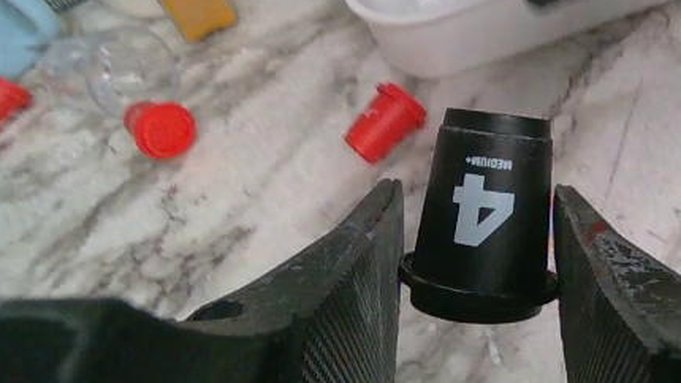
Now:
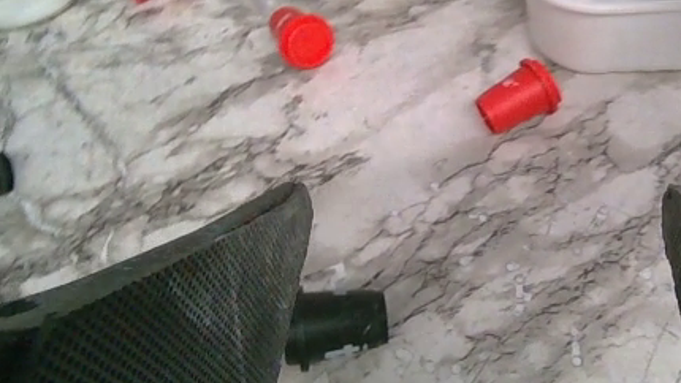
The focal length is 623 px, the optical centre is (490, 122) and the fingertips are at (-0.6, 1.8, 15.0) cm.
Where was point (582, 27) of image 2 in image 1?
[429, 38]
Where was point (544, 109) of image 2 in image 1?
[412, 127]
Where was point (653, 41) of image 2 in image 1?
[500, 30]
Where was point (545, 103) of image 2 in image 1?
[411, 121]
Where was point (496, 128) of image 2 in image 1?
[371, 159]
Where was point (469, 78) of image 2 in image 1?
[337, 117]
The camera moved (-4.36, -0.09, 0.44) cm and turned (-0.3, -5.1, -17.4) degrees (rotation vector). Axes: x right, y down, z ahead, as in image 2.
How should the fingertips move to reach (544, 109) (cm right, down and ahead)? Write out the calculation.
Same point in image 1: (412, 127)
Lens distortion: small
Without the rotation = (412, 127) rotated by (0.3, 5.1, 17.4) degrees = (470, 109)
Disparity in x = 470 - 544 = -74 px
Pixels from centre = 470 - 490 = -20 px
Depth = (focal length * move right - pixels from centre * move ahead) / disparity = (623 * (-4.36) - (-20) * 0.44) / (-74) = (-2716.28 - (-8.8)) / (-74) = -2707.48 / (-74) = 36.6 cm
Right of the camera = (x - centre x) * depth / focal length = (544 - 490) * 36.6 / 623 = 3.2 cm
Down from the camera = (y - centre y) * depth / focal length = (109 - 122) * 36.6 / 623 = -0.8 cm
From the fingertips = (right, down, depth) - fingertips = (3.2, -0.8, 36.6) - (-0.6, 1.8, 15.0) = (3.8, -2.6, 21.6) cm
If I closed now, would that point be between the fingertips? no
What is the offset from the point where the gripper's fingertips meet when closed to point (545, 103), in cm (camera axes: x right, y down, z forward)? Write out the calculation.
Same point in image 1: (411, 121)
Lens distortion: small
Without the rotation = (411, 121) rotated by (0.3, 5.1, 17.4) degrees = (470, 103)
Disparity in x = 470 - 545 = -75 px
Pixels from centre = 470 - 490 = -20 px
Depth = (focal length * move right - pixels from centre * move ahead) / disparity = (623 * (-4.36) - (-20) * 0.44) / (-75) = (-2716.28 - (-8.8)) / (-75) = -2707.48 / (-75) = 36.1 cm
Right of the camera = (x - centre x) * depth / focal length = (545 - 490) * 36.1 / 623 = 3.2 cm
Down from the camera = (y - centre y) * depth / focal length = (103 - 122) * 36.1 / 623 = -1.1 cm
From the fingertips = (right, down, depth) - fingertips = (3.2, -1.1, 36.1) - (-0.6, 1.8, 15.0) = (3.8, -2.9, 21.1) cm
If I closed now, would that point be between the fingertips? no
